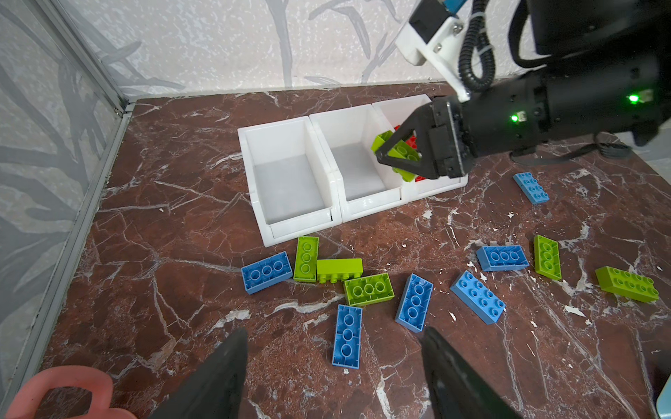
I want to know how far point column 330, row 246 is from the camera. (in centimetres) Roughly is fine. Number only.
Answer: 38
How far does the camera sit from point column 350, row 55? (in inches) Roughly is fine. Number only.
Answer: 23
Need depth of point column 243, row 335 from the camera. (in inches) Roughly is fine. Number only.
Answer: 4
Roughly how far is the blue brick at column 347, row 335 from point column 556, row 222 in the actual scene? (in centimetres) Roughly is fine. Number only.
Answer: 43
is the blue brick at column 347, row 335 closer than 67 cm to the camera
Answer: yep
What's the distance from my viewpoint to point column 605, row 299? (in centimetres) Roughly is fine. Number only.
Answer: 36
